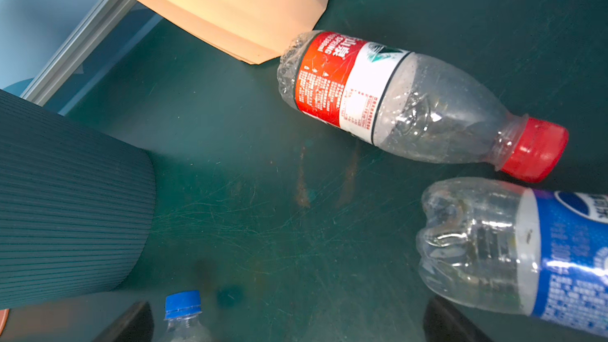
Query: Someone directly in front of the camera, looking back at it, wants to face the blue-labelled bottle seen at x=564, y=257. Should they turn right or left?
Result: left
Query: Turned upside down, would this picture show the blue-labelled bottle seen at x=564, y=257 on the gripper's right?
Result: no
